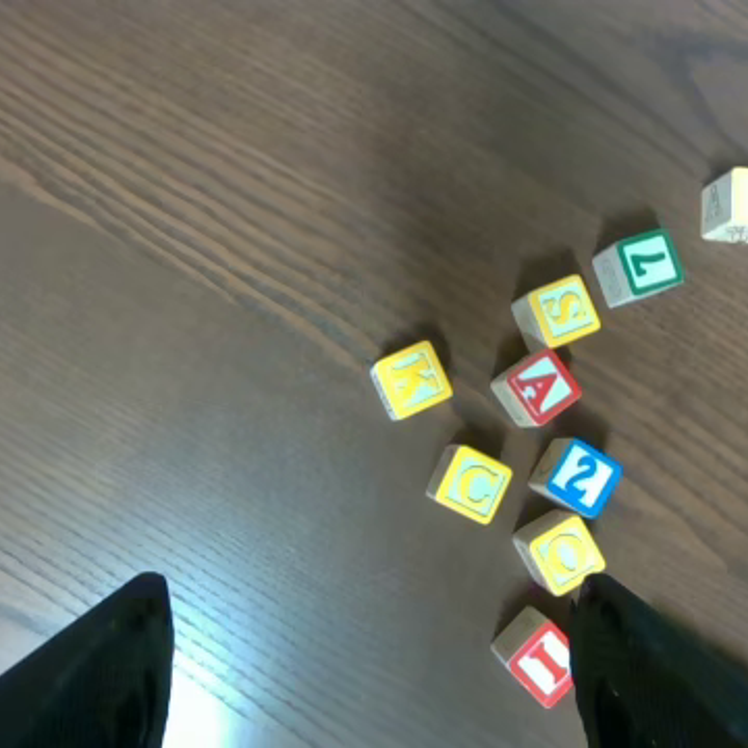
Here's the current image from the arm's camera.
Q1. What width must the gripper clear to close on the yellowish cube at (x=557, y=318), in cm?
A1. 3.7cm

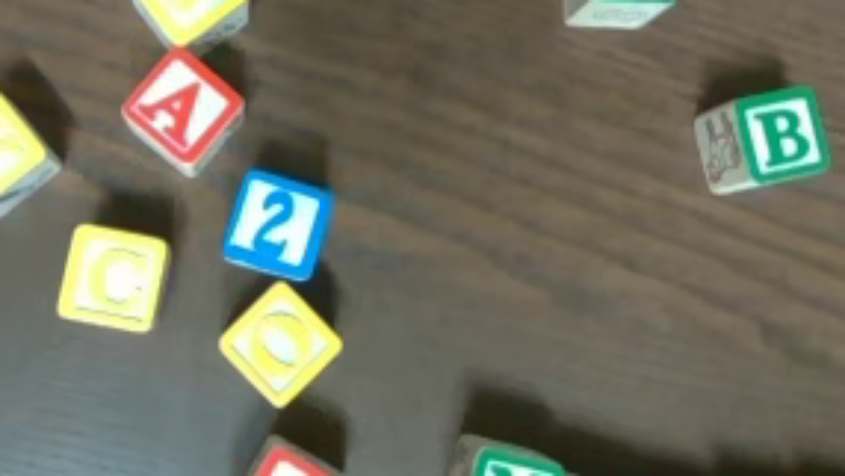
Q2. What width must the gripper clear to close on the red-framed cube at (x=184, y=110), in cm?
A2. 3.2cm

